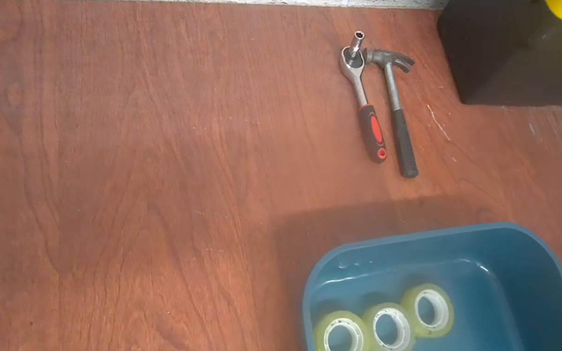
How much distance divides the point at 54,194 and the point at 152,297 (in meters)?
0.131

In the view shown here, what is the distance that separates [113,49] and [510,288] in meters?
0.493

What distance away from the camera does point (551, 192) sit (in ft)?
1.291

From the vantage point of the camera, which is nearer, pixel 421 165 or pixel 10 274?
pixel 10 274

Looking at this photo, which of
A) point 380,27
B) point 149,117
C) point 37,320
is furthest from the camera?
point 380,27

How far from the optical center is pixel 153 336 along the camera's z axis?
254 mm

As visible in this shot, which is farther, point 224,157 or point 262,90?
point 262,90

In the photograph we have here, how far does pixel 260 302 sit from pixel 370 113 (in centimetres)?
23.4

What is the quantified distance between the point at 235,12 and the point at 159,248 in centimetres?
30.0

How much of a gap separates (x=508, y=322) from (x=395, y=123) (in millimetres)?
236

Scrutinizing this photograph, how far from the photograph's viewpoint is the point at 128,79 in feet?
1.192

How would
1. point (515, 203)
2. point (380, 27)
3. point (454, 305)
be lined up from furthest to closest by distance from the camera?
point (380, 27), point (515, 203), point (454, 305)

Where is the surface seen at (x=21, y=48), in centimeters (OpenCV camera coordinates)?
(-27.6, -12.4, 35.8)

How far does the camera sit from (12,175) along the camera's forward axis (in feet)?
0.970

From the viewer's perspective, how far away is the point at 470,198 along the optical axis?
0.369 metres

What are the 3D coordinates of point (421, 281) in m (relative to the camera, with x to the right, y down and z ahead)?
(0.144, 0.103, 0.309)

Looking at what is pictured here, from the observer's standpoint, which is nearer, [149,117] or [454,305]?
[454,305]

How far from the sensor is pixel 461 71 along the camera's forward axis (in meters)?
0.429

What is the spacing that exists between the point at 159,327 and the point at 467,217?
34.3cm

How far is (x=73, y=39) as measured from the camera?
374 mm

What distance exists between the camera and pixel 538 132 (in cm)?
43.3

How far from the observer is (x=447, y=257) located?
1.047ft

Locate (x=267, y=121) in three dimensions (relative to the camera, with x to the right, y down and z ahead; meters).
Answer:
(-0.015, -0.054, 0.369)
